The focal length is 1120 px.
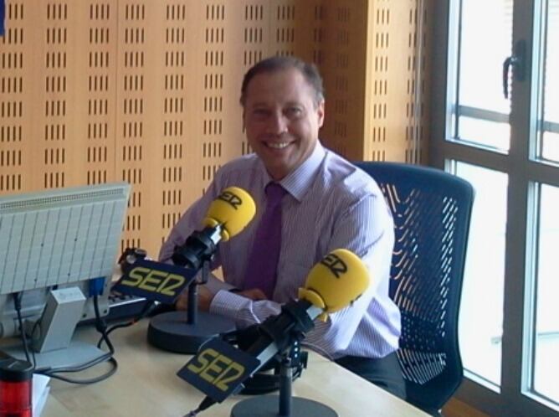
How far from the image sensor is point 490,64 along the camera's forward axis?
12.1 feet

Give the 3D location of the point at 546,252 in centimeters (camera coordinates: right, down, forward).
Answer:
(84, 14, 352)

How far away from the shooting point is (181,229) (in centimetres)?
292

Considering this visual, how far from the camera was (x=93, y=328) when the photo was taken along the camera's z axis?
8.08ft

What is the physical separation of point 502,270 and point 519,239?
210mm

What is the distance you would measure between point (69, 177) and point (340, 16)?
3.67 feet

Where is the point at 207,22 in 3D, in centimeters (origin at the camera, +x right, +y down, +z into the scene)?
(-25, -64, 385)

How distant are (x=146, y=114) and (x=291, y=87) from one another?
118cm

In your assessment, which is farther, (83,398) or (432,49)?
(432,49)

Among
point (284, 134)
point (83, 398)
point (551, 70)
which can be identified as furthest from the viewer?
point (551, 70)

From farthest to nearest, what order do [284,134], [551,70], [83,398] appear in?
[551,70], [284,134], [83,398]

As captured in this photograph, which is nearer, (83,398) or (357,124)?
(83,398)

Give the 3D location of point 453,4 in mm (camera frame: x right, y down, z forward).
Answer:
(597, -697, 3812)

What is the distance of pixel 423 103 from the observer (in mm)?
3959

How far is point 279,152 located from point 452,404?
156 cm

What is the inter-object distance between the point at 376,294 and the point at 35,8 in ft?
5.17

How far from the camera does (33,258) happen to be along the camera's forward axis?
2146 mm

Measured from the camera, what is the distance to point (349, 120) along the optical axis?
3.96 m

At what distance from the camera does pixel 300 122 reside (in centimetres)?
273

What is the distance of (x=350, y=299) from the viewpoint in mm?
1832

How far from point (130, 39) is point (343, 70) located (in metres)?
0.77

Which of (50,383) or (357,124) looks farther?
(357,124)

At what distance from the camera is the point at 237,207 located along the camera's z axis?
7.18 ft
